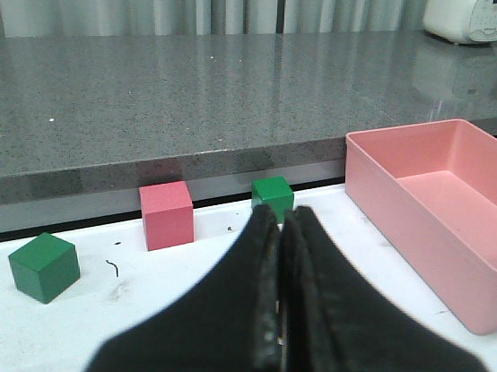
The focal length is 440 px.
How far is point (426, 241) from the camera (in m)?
0.525
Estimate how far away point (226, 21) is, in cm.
116.5
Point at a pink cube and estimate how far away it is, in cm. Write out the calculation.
Location: (166, 202)
Endpoints: (163, 183), (172, 245)
Size in the image = √((172 - 163)² + (245 - 183)²) = 63 px
Real size ≈ 8.2 cm
Distance = focal length · real size / size in the image = 440 · 8.2 / 63 = 57.3 cm
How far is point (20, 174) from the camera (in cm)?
53.4
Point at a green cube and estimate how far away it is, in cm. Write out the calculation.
Location: (45, 266)
Endpoints: (29, 242), (61, 291)
Size in the image = √((61 - 29)² + (291 - 242)²) = 59 px
Real size ≈ 6.4 cm
Distance = focal length · real size / size in the image = 440 · 6.4 / 59 = 47.7 cm
